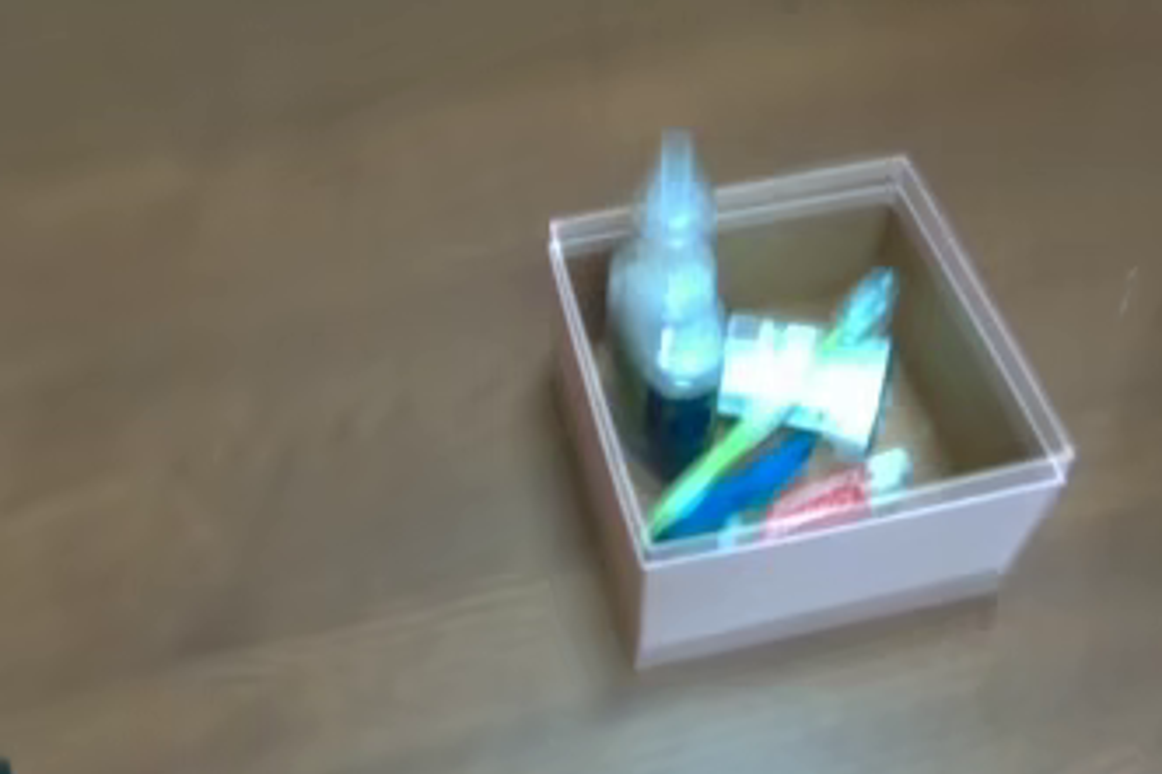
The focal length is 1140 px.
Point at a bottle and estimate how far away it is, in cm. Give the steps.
Location: (670, 316)
Endpoints: (609, 310), (717, 300)
Span in pixels = sqrt((717 - 609)**2 + (310 - 300)**2) = 108 px
True span ~ 4.8 cm
Depth = focal length * true span / span in pixels = 1140 * 4.8 / 108 = 50.7 cm
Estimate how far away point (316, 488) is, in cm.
60.0
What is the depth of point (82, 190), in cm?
73.0
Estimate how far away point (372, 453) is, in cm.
61.0
